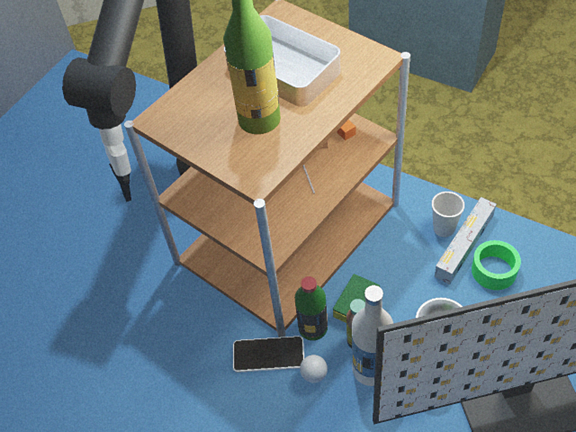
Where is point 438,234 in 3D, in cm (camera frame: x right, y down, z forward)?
(34.2, 4.2, 170.2)

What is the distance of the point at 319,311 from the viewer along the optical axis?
1486mm

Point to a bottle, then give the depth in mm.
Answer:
(367, 335), 1348 mm

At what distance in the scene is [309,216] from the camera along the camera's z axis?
1470 millimetres

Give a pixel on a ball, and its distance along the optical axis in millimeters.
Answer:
(313,368), 1479 millimeters

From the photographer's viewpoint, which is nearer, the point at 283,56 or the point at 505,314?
the point at 505,314

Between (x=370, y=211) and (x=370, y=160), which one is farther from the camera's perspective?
(x=370, y=211)

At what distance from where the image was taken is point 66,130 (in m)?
1.99

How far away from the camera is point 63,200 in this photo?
1.85 m

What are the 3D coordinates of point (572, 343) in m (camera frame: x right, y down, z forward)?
(0.489, 0.219, 1.288)

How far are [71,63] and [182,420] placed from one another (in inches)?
28.24

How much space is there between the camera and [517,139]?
10.097 ft

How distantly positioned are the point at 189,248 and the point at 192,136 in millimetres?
458

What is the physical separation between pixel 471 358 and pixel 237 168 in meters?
0.50

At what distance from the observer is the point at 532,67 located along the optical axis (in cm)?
331.8

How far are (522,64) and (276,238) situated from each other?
2286mm

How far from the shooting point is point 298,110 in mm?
1334

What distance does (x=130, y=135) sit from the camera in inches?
53.43

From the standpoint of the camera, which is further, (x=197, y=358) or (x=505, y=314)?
(x=197, y=358)
